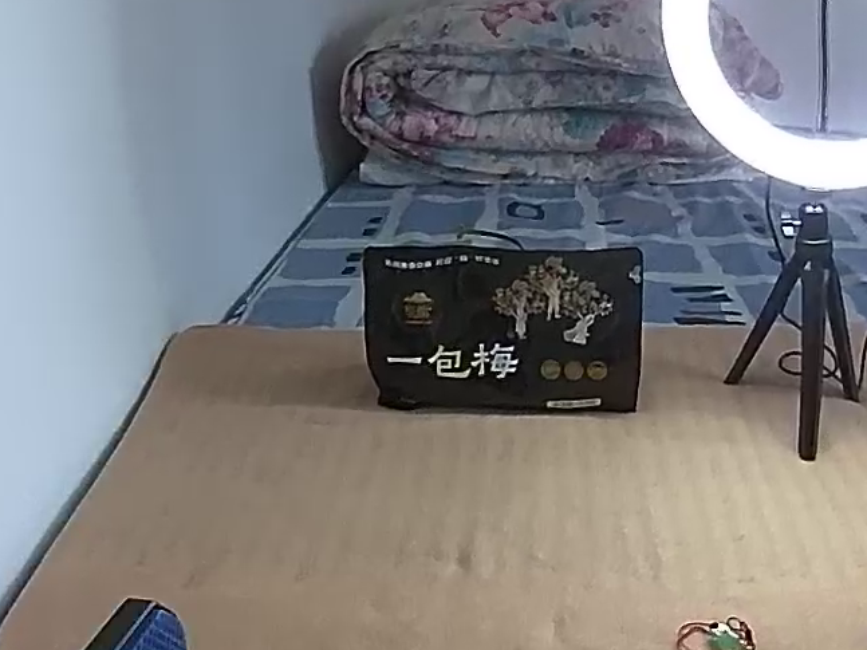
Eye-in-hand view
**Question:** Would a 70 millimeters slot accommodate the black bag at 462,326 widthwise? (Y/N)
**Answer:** N.

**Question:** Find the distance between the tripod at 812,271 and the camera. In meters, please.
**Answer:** Approximately 0.649 meters.

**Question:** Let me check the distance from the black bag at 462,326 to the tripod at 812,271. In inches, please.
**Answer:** Approximately 11.7 inches.

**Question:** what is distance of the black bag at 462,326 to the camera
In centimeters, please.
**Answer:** Approximately 69.8 centimeters.

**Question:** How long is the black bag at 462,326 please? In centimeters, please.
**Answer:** Approximately 23.5 centimeters.

